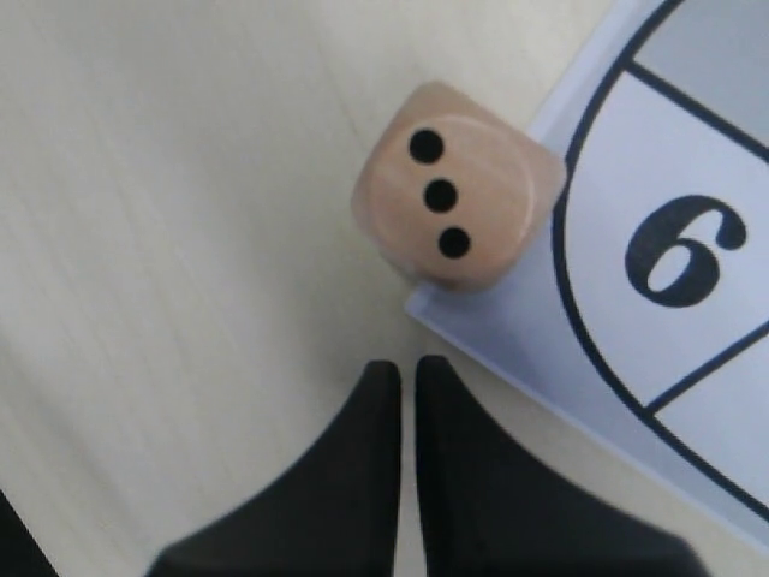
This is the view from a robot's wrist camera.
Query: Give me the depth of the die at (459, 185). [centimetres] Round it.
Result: The camera is 10 cm from the die at (459, 185).
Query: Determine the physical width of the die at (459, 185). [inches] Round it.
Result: Around 1 in across.
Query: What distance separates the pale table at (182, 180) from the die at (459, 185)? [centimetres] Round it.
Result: The distance is about 7 cm.
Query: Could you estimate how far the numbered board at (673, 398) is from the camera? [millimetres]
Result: Looks like 127 mm.
